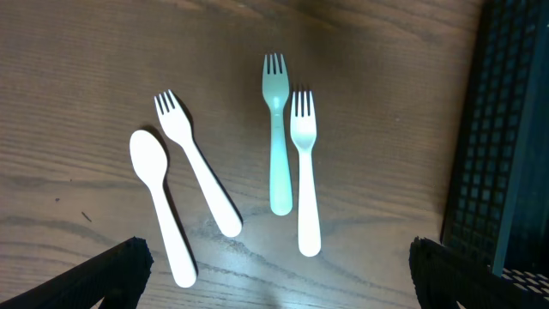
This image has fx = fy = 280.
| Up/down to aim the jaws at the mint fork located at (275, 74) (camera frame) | up |
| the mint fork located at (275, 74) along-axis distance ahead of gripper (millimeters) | 210 |
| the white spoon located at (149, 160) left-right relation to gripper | left |
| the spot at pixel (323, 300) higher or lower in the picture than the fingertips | lower |
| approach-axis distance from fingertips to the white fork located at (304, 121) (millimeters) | 191 |
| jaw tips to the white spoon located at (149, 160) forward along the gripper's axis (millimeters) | 172 |
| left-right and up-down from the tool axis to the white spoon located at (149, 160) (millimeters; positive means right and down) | [-125, 52] |
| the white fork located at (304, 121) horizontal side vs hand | right |
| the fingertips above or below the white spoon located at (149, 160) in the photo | below |
